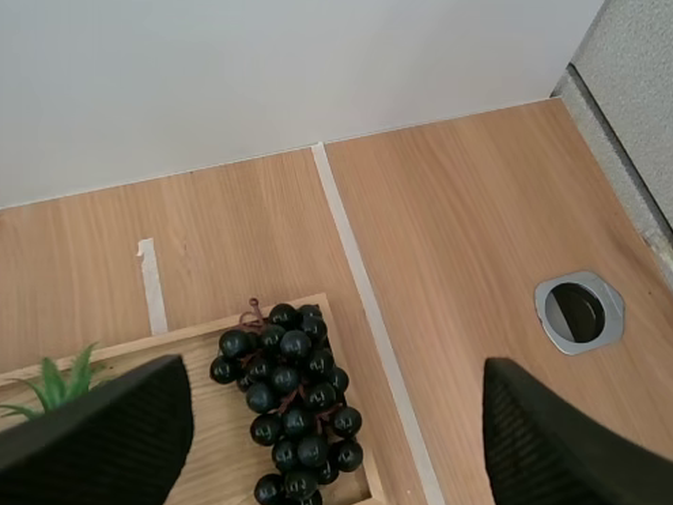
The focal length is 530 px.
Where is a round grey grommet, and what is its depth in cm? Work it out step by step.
Location: (581, 311)
Edges: (569, 275), (593, 347)
Apparent size = sqrt((593 - 569)**2 + (347 - 275)**2) = 76 px
True size ~ 6.7 cm
Distance from the camera = focal length * true size / apparent size = 530 * 6.7 / 76 = 46.7 cm
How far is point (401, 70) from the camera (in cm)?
45.5
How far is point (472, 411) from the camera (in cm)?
41.9
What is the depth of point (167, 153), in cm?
45.1
